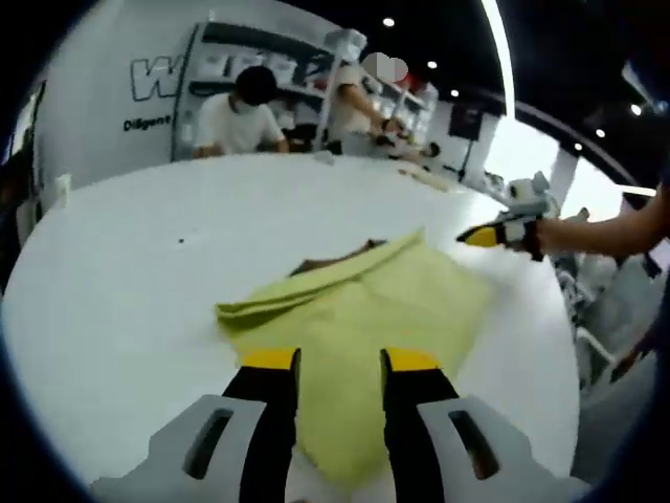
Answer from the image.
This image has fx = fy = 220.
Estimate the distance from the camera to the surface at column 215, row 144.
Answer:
0.88 m
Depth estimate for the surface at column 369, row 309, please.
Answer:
0.24 m
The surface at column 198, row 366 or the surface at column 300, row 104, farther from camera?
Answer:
the surface at column 300, row 104
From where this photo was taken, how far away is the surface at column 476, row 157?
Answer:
4.13 m
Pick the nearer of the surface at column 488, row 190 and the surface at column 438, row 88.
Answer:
the surface at column 488, row 190
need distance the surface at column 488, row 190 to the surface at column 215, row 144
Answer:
3.57 m
